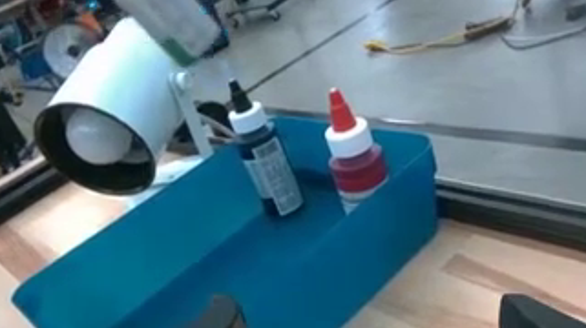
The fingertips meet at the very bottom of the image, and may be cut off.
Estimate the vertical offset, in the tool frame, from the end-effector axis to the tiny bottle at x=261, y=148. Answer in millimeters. It's 59 mm down in the gripper's frame.
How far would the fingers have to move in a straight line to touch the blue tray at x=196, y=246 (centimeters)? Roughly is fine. Approximately 39 cm.
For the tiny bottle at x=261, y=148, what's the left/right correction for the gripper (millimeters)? 55 mm left, more or less.
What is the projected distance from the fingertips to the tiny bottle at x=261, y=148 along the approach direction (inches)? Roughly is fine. Looks like 14 in.
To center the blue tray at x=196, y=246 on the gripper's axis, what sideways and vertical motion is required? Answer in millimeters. The gripper should go 110 mm left and 138 mm down.
